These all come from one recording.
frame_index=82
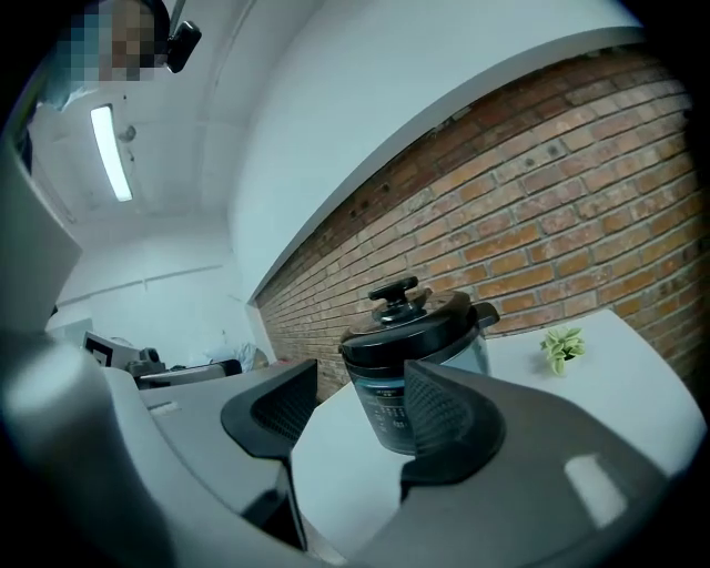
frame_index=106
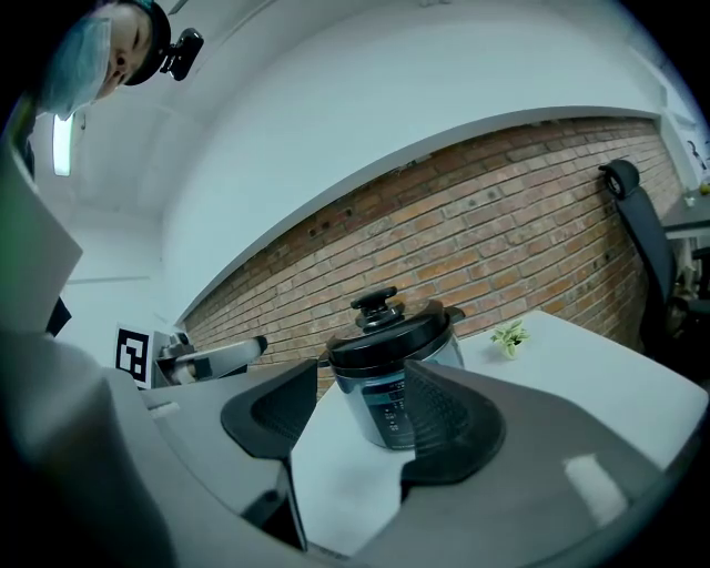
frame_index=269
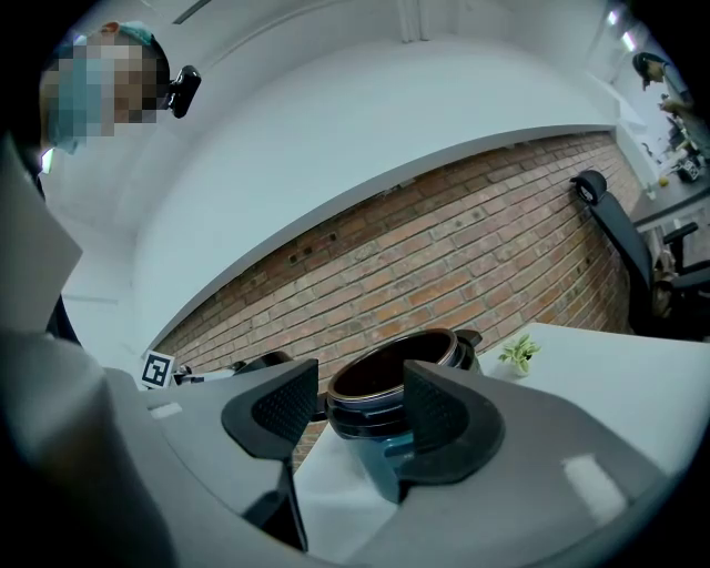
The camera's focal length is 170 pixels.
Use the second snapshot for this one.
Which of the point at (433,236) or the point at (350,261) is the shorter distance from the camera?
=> It looks like the point at (433,236) is nearer.
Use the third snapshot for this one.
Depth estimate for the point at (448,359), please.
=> Around 6.6 inches.
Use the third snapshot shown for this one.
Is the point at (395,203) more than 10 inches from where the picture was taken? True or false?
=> true
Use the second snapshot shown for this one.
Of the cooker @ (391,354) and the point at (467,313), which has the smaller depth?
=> It looks like the cooker @ (391,354) is nearer.
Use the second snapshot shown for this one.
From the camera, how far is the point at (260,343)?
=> About 6.7 inches from the camera.
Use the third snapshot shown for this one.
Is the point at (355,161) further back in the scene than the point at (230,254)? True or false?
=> false
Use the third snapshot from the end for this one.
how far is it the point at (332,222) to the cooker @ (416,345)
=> Around 30.4 inches.
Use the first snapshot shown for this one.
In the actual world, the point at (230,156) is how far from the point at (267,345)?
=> 103.5 inches or so.
